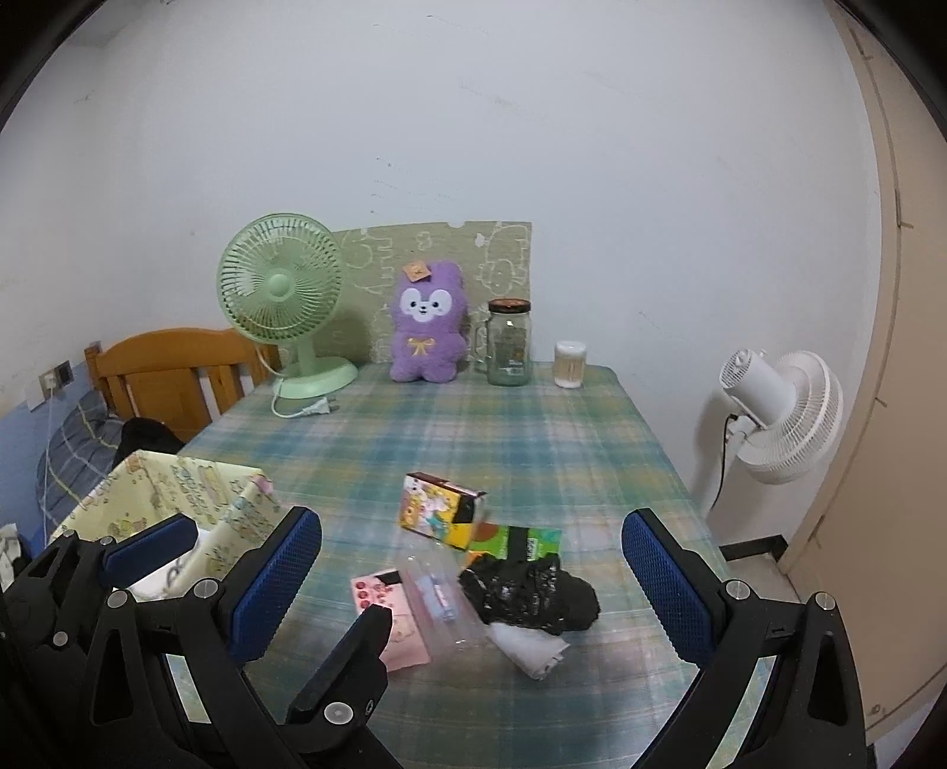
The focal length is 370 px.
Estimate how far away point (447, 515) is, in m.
0.304
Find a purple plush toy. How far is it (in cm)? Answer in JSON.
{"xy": [429, 308], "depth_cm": 61.3}
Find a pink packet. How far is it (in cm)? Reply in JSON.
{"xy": [406, 650], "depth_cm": 21.1}
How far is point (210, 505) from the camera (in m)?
0.268
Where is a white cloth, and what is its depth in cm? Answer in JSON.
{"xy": [534, 650], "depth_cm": 20.0}
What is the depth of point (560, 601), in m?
0.219
